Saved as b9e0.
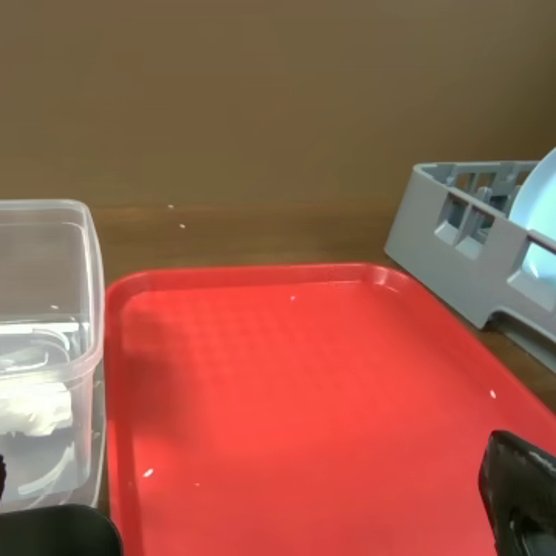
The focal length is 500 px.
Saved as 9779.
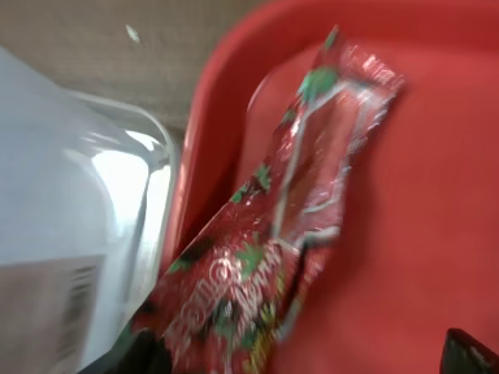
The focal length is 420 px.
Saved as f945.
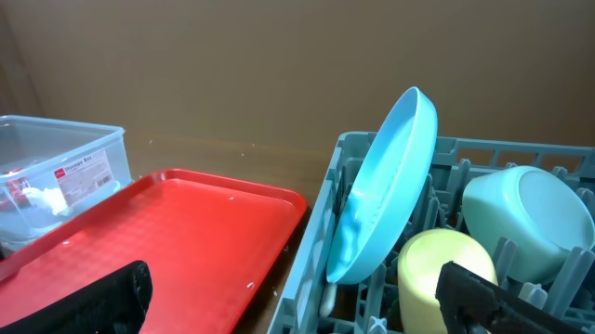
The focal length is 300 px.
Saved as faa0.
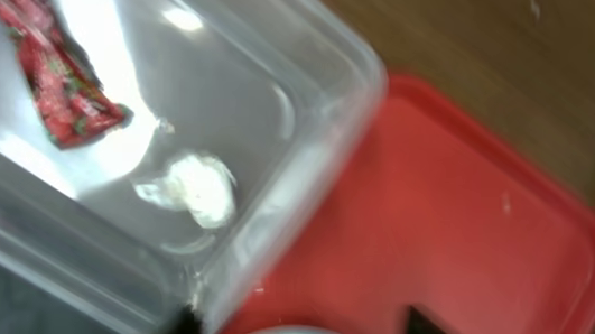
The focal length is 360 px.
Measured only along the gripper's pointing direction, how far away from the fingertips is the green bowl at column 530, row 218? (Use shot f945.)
6 inches.
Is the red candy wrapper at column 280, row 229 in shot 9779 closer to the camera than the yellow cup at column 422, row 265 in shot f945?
Yes.
